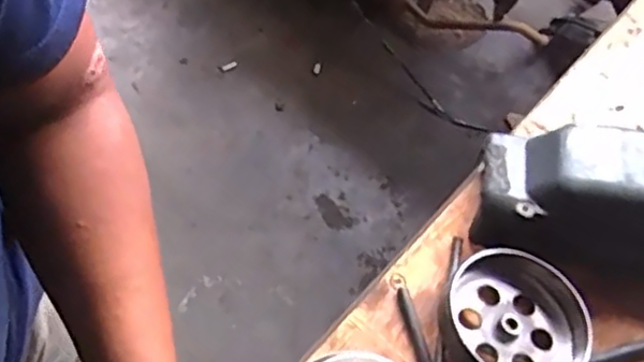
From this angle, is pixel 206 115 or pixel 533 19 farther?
pixel 533 19

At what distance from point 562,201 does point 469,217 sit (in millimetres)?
93

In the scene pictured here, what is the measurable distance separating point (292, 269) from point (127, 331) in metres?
0.95

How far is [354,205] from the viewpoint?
1408 millimetres

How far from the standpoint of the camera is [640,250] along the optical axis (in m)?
0.58

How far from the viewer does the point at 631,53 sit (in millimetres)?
732

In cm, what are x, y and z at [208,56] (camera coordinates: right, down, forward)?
(-24.9, -27.3, 150.8)

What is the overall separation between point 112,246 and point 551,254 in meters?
0.36

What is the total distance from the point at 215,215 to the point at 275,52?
402 mm

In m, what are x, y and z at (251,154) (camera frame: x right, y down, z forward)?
(-0.148, -0.056, 1.443)

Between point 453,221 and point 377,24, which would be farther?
point 377,24

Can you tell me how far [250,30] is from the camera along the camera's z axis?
1.54 metres

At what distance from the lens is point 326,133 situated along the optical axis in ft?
4.82

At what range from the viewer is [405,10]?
1.59 meters

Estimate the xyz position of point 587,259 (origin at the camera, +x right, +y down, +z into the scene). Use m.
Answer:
(0.222, 0.066, 0.587)

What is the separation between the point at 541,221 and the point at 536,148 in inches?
2.59

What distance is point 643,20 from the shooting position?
0.75 metres

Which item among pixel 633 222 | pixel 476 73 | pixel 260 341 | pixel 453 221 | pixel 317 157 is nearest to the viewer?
pixel 633 222

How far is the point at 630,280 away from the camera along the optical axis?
59.3cm

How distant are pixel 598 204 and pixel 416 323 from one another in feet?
0.57

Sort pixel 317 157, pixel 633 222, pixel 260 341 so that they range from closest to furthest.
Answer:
pixel 633 222 → pixel 260 341 → pixel 317 157

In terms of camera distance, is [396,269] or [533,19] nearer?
[396,269]

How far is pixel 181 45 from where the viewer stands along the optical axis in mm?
1506
